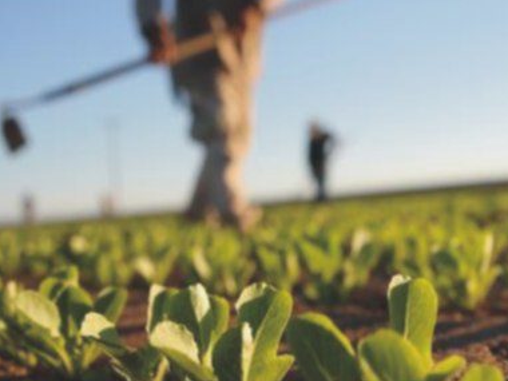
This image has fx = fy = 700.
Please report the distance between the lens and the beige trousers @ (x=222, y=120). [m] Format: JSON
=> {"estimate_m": 3.21}
